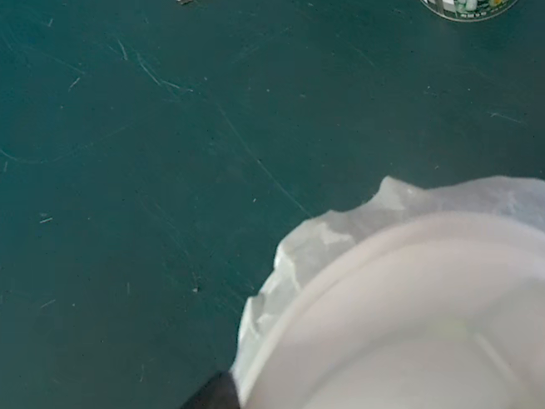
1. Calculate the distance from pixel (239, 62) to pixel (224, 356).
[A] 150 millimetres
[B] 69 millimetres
[A] 150 millimetres
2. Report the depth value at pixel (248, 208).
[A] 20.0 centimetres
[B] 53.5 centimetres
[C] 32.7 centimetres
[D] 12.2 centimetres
[C] 32.7 centimetres
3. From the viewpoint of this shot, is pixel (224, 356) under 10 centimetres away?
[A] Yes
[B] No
[B] No
